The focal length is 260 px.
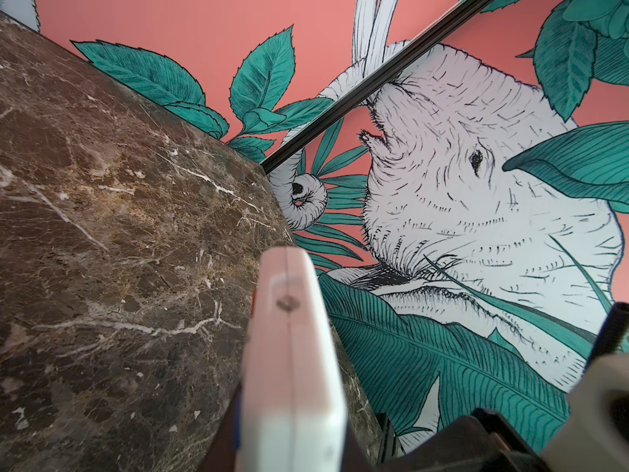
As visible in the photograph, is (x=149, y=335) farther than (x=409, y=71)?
No

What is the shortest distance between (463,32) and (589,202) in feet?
1.525

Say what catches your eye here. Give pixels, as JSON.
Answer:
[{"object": "remote control", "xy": [292, 368]}]

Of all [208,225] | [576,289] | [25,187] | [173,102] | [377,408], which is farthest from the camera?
[377,408]

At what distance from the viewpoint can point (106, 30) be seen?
348 mm

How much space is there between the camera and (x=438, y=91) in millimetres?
718

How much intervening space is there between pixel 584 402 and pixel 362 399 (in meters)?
0.577

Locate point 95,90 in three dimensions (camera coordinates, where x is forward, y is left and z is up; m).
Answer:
(0.323, 0.302, 0.187)

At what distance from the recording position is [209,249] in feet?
1.271

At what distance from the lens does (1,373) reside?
147 mm

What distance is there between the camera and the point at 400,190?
0.733 metres

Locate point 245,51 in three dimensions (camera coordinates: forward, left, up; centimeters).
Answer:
(50.1, 13.8, 34.2)

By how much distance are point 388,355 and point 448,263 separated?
0.861ft

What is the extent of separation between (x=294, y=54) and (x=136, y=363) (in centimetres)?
60.1

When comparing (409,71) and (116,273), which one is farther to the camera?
(409,71)

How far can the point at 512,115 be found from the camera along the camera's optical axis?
2.167ft

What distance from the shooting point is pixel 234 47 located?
48.1cm

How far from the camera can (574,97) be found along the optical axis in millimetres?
624
